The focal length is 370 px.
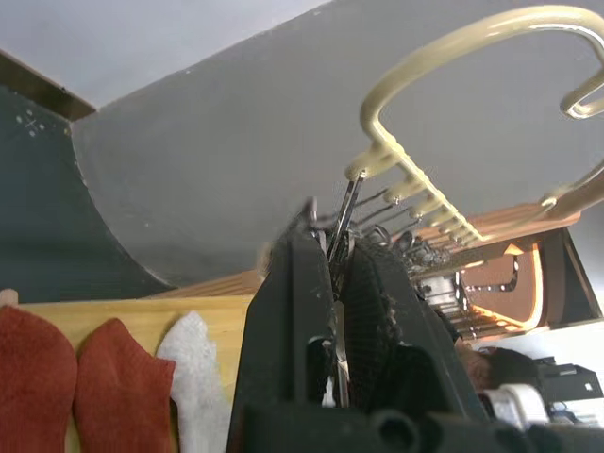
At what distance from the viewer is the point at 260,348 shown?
0.062 meters

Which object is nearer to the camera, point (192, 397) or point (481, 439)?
point (481, 439)

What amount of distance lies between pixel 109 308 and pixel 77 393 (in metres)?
0.069

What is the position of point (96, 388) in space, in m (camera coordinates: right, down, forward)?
(-0.147, 0.116, 0.267)

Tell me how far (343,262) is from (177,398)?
0.308 metres

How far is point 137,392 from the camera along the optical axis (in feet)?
0.974

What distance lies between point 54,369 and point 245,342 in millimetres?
244

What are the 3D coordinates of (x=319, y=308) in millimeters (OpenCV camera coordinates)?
(3, 14, 67)

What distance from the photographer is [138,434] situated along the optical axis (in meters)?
0.283

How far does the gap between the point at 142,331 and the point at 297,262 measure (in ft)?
0.986

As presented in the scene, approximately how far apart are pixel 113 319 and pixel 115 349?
0.080 ft

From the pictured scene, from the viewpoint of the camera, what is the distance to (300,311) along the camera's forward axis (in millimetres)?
65

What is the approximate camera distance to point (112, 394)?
27.6 centimetres

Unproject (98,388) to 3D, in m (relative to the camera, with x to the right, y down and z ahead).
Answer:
(-0.147, 0.116, 0.269)

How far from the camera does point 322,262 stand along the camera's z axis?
3.08 inches

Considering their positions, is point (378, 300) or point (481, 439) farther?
point (378, 300)

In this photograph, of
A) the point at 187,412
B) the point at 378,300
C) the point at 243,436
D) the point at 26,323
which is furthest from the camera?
the point at 187,412

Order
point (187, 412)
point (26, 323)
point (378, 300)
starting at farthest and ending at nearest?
1. point (187, 412)
2. point (26, 323)
3. point (378, 300)

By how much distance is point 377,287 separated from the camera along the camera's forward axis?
7.2 cm

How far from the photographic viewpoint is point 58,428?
23.5cm

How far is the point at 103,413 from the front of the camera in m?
0.265

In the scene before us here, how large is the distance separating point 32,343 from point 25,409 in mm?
38

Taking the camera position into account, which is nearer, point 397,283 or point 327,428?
point 327,428
